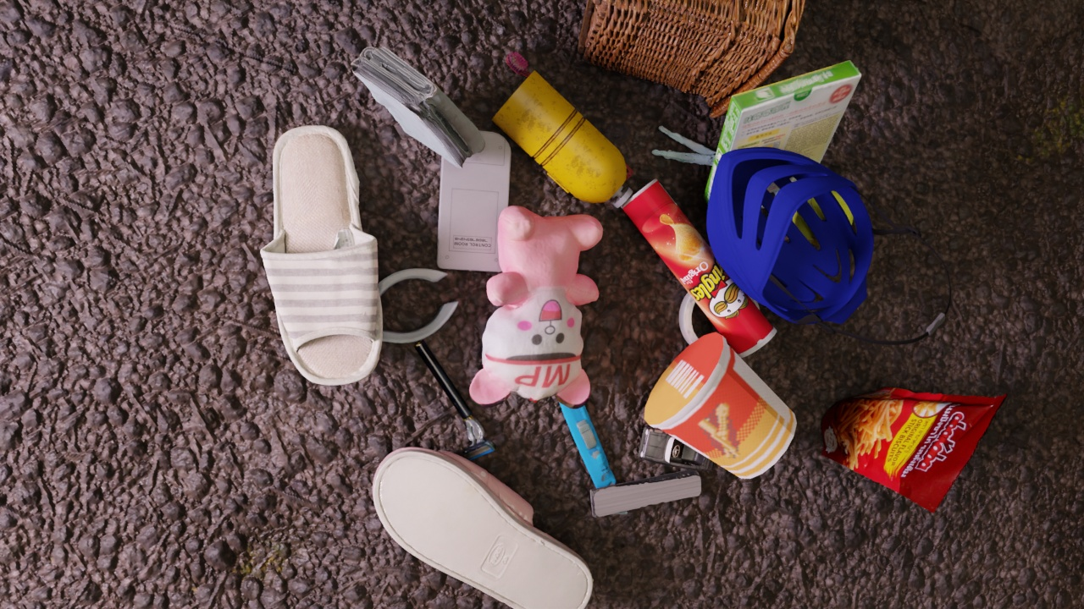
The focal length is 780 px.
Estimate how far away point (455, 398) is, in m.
0.84
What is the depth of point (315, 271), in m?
0.76
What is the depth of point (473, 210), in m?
0.83
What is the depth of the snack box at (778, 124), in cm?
82.3
